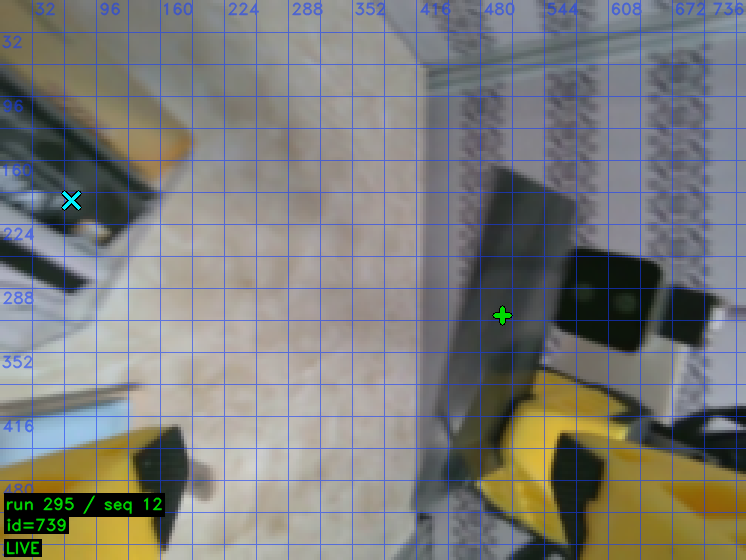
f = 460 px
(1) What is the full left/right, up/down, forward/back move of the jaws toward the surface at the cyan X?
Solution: left by 0.128 m, up by 0.019 m and forward by 0.121 m
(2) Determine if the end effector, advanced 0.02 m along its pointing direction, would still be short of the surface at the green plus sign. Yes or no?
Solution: yes
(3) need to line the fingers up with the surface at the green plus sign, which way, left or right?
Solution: right
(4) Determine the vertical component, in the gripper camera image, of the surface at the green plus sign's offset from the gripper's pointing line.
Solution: up by 0.013 m
